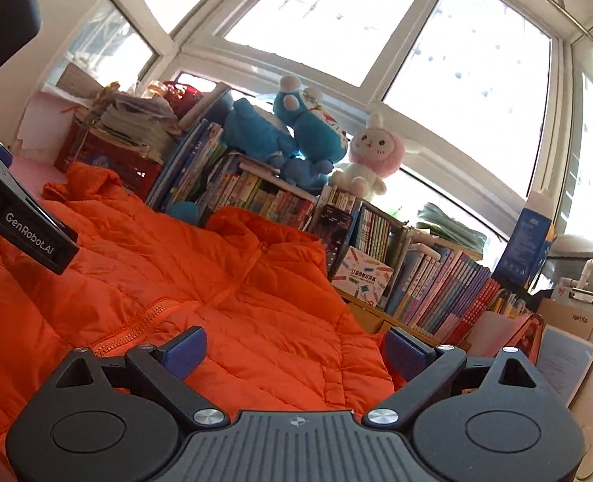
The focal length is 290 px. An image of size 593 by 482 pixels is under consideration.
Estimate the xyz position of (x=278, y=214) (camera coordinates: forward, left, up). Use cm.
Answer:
(68.9, 4.1, 6.2)

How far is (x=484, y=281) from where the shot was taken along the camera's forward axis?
65.6cm

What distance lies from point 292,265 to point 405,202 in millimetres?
502

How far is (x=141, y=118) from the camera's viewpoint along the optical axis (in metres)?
0.609

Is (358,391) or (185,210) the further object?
(185,210)

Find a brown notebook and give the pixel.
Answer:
(578, 320)

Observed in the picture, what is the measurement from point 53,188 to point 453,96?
3.736 feet

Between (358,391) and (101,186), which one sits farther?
(101,186)

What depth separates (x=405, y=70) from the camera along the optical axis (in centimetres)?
85.6

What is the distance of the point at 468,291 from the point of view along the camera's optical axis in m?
0.660

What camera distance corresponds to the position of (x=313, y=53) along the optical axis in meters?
0.863

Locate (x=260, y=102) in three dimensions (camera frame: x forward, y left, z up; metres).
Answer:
(0.738, 0.098, 0.375)

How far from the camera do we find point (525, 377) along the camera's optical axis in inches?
2.42

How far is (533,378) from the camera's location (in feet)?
0.189

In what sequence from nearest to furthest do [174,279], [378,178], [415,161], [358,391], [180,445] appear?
[180,445]
[358,391]
[174,279]
[378,178]
[415,161]

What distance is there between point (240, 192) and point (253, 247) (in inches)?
9.20

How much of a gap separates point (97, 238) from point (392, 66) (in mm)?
964

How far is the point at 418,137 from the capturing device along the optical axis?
817mm
